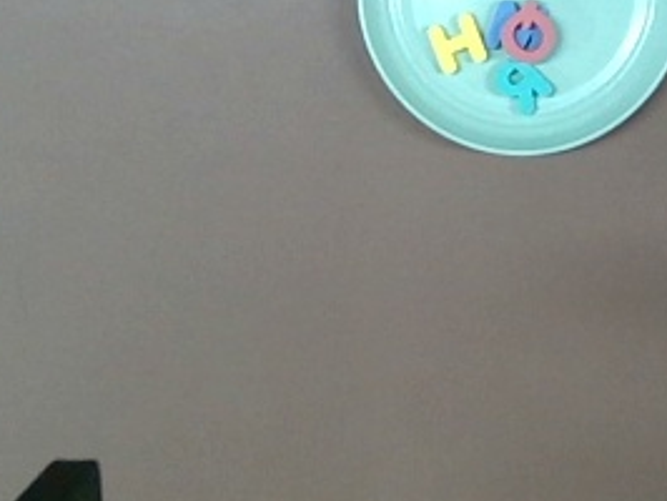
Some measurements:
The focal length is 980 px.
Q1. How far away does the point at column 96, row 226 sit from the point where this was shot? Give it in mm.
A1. 680

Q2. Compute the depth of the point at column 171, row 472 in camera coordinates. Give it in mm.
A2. 715

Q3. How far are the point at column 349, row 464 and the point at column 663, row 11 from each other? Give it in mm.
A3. 368

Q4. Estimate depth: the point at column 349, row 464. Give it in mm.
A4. 689

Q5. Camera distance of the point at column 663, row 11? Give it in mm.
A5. 560

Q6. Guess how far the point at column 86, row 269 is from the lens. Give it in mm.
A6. 689

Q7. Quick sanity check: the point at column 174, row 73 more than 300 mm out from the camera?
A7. Yes

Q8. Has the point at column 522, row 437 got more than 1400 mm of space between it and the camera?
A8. No

